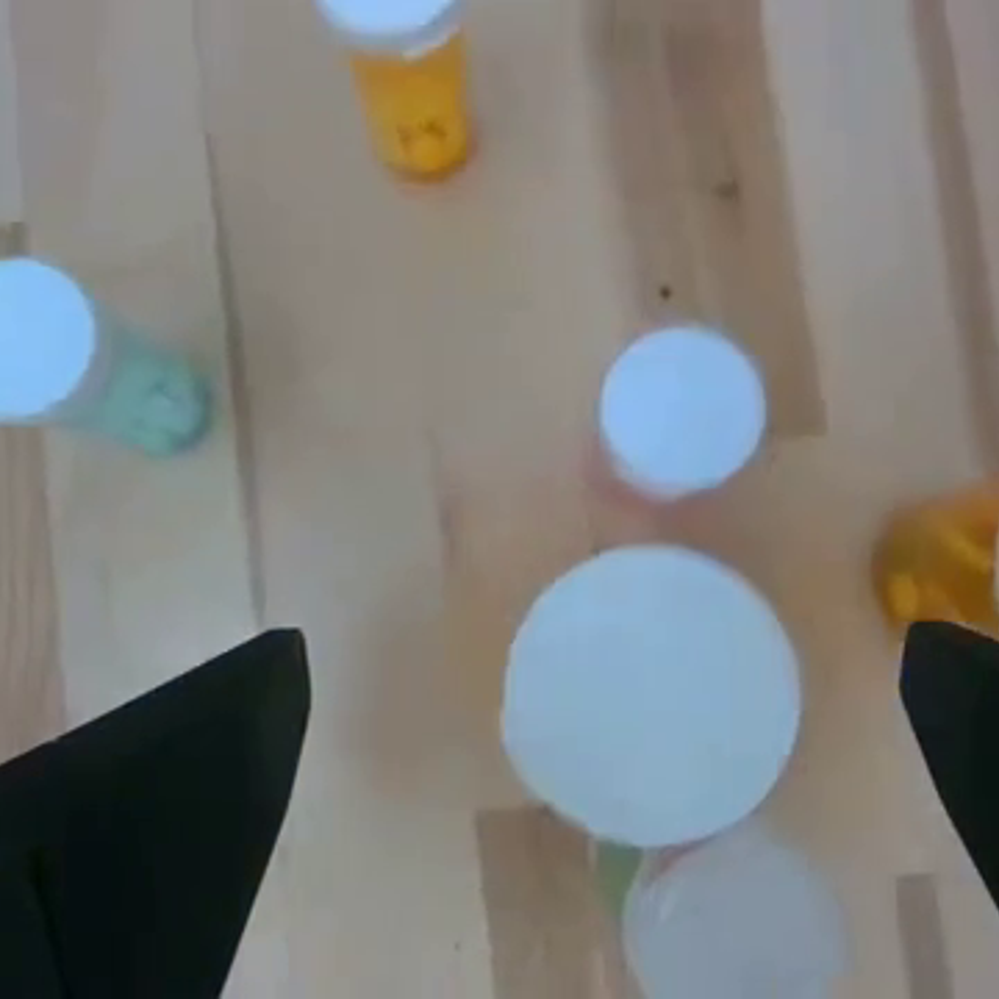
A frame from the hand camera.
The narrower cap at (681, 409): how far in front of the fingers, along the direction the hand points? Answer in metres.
0.043 metres along the approach axis.
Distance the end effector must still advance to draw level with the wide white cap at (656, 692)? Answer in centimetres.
That'd be 2.0 centimetres.
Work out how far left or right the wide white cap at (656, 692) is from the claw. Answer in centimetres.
I'd say 1.0 centimetres to the right.
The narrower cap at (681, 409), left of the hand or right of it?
Right, as far as I can tell.
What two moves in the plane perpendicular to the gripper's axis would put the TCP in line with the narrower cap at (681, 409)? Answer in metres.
You'd move 0.015 metres to the right and 0.022 metres up.
